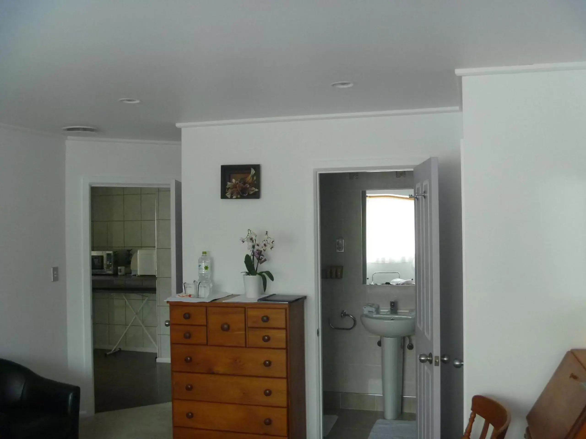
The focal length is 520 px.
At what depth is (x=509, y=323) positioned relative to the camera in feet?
8.27

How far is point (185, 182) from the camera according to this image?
3789 millimetres

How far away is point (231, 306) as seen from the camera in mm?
3295

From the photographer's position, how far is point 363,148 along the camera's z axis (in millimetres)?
3496

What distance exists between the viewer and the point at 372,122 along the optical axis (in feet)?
11.4

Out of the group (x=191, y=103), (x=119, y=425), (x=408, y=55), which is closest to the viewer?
(x=408, y=55)

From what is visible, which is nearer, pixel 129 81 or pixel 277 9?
pixel 277 9

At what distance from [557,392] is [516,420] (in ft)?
1.17

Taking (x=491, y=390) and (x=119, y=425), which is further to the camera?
(x=119, y=425)

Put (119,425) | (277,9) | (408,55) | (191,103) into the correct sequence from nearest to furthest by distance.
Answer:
1. (277,9)
2. (408,55)
3. (191,103)
4. (119,425)

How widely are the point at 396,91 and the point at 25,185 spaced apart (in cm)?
283

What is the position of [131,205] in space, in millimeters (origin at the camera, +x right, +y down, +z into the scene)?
(-2036, -181, 6637)

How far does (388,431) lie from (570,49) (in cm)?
305

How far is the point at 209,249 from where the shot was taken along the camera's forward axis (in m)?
3.75

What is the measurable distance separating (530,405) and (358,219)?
91.1 inches

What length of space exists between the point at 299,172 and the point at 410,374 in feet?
6.80

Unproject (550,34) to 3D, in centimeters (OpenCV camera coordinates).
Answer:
(100, -72, 204)

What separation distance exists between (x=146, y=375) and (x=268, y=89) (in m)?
3.87

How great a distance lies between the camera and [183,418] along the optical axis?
11.1 ft

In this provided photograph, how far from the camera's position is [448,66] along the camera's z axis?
2477 mm

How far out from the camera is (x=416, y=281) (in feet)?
11.1

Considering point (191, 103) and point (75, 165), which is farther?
point (75, 165)

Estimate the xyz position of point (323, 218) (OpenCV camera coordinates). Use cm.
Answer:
(27, -1, 465)
